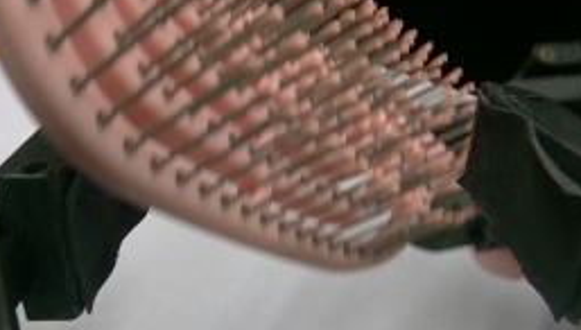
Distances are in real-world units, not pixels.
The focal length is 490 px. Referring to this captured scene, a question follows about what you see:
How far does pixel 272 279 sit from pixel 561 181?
0.19 m

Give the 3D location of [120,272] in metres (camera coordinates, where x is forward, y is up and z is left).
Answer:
(0.248, -0.054, 0.086)

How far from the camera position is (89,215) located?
8.3 centimetres

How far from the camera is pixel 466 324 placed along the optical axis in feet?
0.85

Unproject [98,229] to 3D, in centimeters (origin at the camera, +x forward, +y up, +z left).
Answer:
(8.7, -1.1, 3.4)

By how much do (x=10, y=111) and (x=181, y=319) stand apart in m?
0.21

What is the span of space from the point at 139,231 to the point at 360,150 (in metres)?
0.18

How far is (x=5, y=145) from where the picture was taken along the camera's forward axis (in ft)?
1.01

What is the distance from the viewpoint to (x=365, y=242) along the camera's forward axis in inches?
4.83

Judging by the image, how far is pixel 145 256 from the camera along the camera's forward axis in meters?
0.26

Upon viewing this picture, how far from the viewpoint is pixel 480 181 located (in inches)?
4.31

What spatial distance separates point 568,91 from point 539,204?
92 mm

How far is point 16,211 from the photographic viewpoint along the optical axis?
0.08 meters

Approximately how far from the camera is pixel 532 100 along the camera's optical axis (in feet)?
0.34

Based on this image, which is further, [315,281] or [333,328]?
[315,281]

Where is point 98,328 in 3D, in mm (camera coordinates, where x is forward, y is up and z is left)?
(222, -74, 87)

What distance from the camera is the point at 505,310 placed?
0.27 metres

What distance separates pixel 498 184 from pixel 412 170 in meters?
0.03

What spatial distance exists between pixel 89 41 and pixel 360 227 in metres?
0.08
